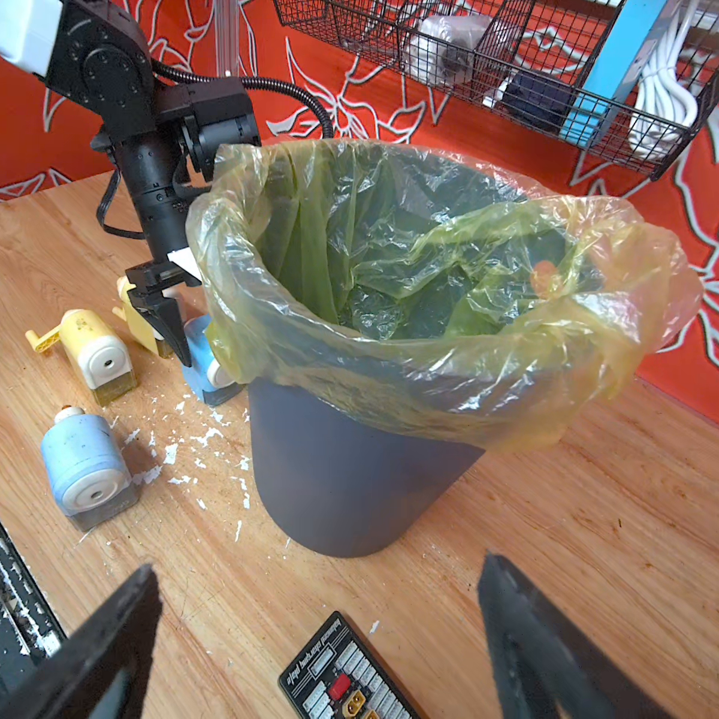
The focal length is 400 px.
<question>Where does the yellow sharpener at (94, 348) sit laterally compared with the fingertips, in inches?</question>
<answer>9.1 in to the left</answer>
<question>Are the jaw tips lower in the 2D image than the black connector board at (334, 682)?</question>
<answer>no</answer>
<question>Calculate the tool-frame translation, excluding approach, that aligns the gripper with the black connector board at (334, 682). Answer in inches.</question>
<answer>0.4 in to the right, then 10.7 in down</answer>
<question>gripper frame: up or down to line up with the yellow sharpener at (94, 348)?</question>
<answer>down</answer>
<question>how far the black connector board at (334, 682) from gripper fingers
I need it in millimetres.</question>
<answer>295 mm</answer>
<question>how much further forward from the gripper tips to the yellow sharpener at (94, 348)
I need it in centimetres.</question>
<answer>30.0 cm</answer>
